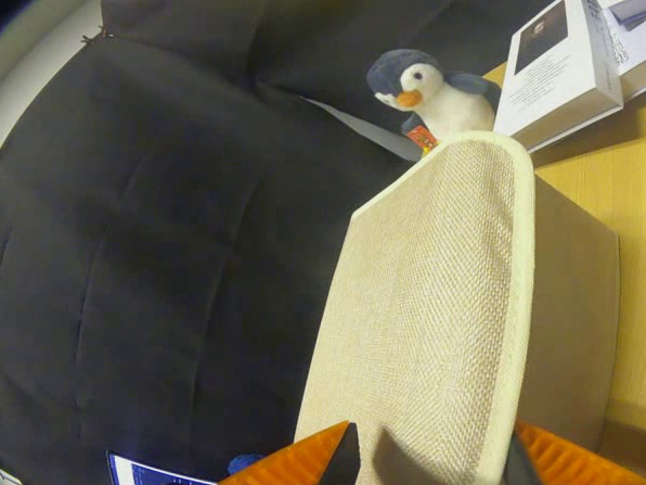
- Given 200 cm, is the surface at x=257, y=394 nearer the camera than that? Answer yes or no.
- Yes.
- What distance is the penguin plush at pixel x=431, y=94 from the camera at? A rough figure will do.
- 41 cm.
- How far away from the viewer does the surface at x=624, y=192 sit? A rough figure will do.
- 22 cm.
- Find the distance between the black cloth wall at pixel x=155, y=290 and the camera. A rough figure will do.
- 90 cm.
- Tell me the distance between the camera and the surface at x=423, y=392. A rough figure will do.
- 13 cm.
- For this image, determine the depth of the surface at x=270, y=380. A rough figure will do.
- 93 cm.
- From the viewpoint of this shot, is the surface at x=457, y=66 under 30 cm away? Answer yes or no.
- No.
